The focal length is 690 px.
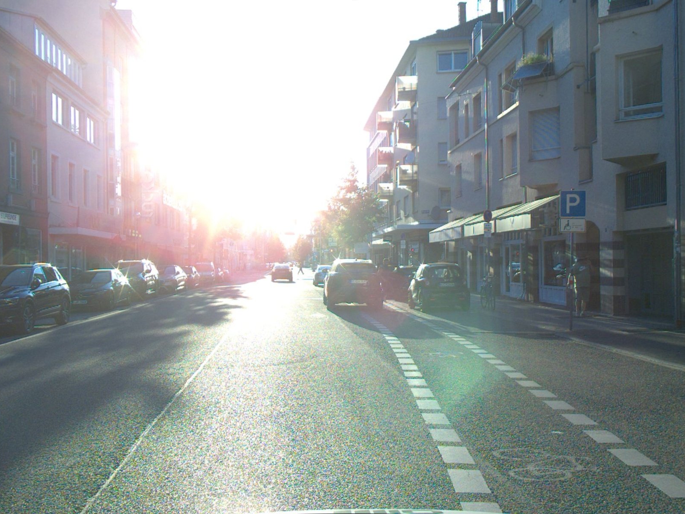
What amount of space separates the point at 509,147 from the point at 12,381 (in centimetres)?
2338

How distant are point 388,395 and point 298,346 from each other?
497 centimetres

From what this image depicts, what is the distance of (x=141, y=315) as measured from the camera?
72.0 feet

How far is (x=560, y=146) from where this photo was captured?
23434 mm

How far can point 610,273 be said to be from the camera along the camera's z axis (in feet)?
64.7

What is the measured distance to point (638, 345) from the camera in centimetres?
1318

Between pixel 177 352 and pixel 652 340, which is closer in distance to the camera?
pixel 177 352

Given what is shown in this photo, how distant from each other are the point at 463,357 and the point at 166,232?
5120cm

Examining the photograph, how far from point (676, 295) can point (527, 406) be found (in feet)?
32.7

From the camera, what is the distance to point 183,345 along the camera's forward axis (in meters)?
13.3

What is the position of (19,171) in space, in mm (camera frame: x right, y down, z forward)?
(-13121, -3321, 28287)

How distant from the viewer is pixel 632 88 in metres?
18.6

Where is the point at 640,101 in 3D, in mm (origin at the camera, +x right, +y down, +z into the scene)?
(8625, -4296, 19879)

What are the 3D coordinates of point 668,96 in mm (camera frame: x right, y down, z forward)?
(7845, -3674, 16483)

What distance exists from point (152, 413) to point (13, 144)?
2432 centimetres

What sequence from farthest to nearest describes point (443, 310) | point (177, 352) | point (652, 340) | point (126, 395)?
point (443, 310) → point (652, 340) → point (177, 352) → point (126, 395)

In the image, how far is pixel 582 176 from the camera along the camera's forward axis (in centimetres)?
2165

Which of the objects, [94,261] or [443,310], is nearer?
[443,310]

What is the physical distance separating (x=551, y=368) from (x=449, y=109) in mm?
30674

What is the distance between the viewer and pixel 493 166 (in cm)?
3090

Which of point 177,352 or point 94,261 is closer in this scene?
point 177,352

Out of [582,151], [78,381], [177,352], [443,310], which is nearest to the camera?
[78,381]

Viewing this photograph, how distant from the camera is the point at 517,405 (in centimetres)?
760
